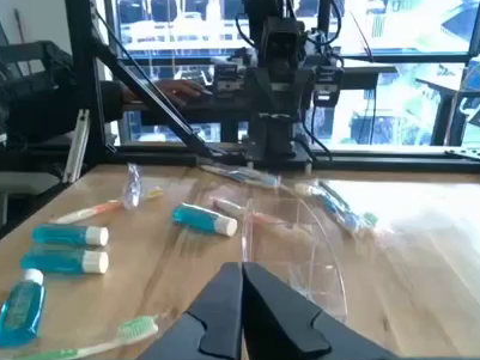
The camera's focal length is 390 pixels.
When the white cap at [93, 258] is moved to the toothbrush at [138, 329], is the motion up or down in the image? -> down
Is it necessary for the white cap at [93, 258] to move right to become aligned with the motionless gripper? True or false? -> true
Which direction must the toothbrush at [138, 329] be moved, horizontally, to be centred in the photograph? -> right
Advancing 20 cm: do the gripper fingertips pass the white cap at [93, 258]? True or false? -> false
